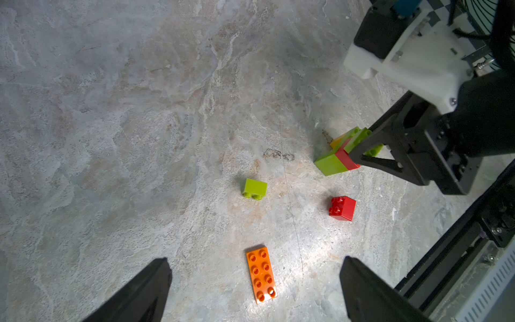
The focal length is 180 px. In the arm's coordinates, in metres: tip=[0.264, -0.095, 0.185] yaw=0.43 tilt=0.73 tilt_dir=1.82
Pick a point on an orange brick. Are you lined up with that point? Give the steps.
Orange brick: at (260, 267)
Where the gripper would land if lowered straight down: (235, 231)
Offset right in the picture: about 0.036 m
Offset up in the picture: about -0.045 m
Picture right, in the arm's axes = (cos(yaw), sin(yaw)) = (cos(0.43), sin(0.43)) = (0.909, 0.417)
Picture up, in the arm's axes = (-sin(yaw), cos(yaw)) = (-0.417, 0.909)
Move = offset right * picture right + offset up * picture up = 0.036 * (0.909, 0.417) + (-0.045) * (-0.417, 0.909) = (0.051, -0.026) m
Goal = tip + move = (0.264, -0.095) + (0.051, -0.026) = (0.315, -0.121) m
Distance to move = sqrt(0.051^2 + (-0.026)^2) = 0.057 m
Lined up (within 0.02 m)? 0.057 >= 0.02, so no
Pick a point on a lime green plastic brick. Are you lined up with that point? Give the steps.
Lime green plastic brick: at (254, 190)
Where the gripper would land if lowered straight down: (235, 231)
Offset right in the picture: about 0.025 m
Offset up in the picture: about 0.055 m
Picture right, in the arm's axes = (cos(yaw), sin(yaw)) = (cos(0.43), sin(0.43)) = (0.909, 0.417)
Picture up, in the arm's axes = (-sin(yaw), cos(yaw)) = (-0.417, 0.909)
Move = offset right * picture right + offset up * picture up = 0.025 * (0.909, 0.417) + 0.055 * (-0.417, 0.909) = (0.000, 0.060) m
Goal = tip + move = (0.264, -0.095) + (0.000, 0.060) = (0.264, -0.035) m
Distance to move = sqrt(0.000^2 + 0.060^2) = 0.060 m
Lined up (within 0.02 m)? 0.060 >= 0.02, so no
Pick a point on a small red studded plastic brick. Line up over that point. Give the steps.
Small red studded plastic brick: at (342, 208)
Where the gripper would land if lowered straight down: (235, 231)
Offset right in the picture: about 0.162 m
Offset up in the picture: about 0.031 m
Picture right, in the arm's axes = (cos(yaw), sin(yaw)) = (cos(0.43), sin(0.43)) = (0.909, 0.417)
Picture up, in the arm's axes = (-sin(yaw), cos(yaw)) = (-0.417, 0.909)
Move = offset right * picture right + offset up * picture up = 0.162 * (0.909, 0.417) + 0.031 * (-0.417, 0.909) = (0.134, 0.096) m
Goal = tip + move = (0.264, -0.095) + (0.134, 0.096) = (0.398, 0.001) m
Distance to move = sqrt(0.134^2 + 0.096^2) = 0.165 m
Lined up before moving (within 0.02 m)? 0.165 >= 0.02, so no
